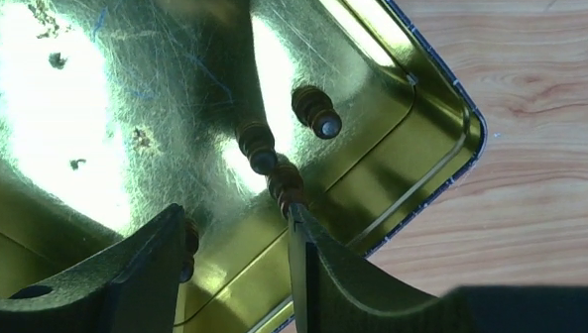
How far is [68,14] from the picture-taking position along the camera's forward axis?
0.475ft

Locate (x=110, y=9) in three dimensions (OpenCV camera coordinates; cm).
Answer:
(-6.7, -5.7, 14.7)

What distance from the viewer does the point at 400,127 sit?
0.188 meters

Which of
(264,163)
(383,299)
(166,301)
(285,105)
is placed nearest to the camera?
(383,299)

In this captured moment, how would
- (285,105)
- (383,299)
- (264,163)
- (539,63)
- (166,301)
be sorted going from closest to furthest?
(383,299) < (166,301) < (264,163) < (285,105) < (539,63)

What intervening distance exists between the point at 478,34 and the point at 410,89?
0.037 meters

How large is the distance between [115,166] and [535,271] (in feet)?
0.762

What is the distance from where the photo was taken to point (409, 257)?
23.0cm

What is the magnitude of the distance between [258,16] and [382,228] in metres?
0.091

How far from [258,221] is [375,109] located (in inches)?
2.85

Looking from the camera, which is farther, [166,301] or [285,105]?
[285,105]

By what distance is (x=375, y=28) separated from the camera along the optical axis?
0.550 ft

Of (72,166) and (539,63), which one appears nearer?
(72,166)

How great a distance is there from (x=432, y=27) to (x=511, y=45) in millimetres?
38

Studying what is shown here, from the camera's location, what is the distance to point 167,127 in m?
0.170

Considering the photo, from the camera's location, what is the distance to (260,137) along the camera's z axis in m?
0.172

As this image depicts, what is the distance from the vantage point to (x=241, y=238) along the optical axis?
0.200 metres

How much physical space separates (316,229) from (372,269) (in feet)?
0.092

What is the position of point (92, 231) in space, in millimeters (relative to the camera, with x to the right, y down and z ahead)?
(-90, 29, 183)

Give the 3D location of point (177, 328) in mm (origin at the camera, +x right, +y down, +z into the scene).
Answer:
(-59, 81, 211)

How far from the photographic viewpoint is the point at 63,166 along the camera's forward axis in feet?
0.549

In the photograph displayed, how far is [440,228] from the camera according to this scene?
22.6 centimetres

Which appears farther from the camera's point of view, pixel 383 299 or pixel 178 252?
pixel 178 252
